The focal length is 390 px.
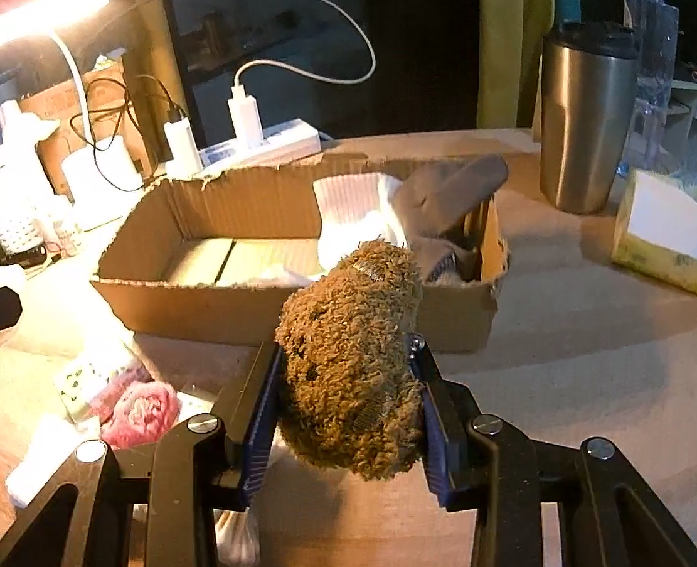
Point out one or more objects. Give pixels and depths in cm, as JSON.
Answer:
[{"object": "fuzzy yellow-brown plush", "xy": [355, 360], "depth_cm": 9.5}, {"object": "box", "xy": [248, 310], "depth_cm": 20.9}, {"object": "tissue pack", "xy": [674, 233], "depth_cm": 20.4}, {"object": "white sock", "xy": [355, 210], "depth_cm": 29.2}, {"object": "steel tumbler", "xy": [585, 121], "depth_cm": 24.7}, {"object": "grey sock", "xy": [448, 196], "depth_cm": 23.0}]

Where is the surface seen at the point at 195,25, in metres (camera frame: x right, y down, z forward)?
(-0.283, -0.468, 0.552)

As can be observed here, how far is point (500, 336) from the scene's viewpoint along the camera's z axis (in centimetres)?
23.1

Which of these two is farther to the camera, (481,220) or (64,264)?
(64,264)

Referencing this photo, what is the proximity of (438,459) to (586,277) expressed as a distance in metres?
0.243

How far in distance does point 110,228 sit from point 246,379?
390 mm

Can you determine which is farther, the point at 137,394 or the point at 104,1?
the point at 104,1

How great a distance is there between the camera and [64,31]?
0.356m

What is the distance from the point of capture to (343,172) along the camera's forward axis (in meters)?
0.278

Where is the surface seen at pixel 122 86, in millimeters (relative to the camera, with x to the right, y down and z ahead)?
(-276, -233, 366)

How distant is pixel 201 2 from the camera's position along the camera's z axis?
532mm

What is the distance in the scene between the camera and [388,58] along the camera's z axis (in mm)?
798

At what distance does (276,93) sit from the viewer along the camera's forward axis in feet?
2.495

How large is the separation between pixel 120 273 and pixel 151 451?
0.730 feet

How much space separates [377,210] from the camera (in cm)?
28.8

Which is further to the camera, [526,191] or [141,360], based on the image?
[526,191]

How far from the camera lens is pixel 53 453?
18.4 centimetres

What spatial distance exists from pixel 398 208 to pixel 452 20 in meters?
0.780
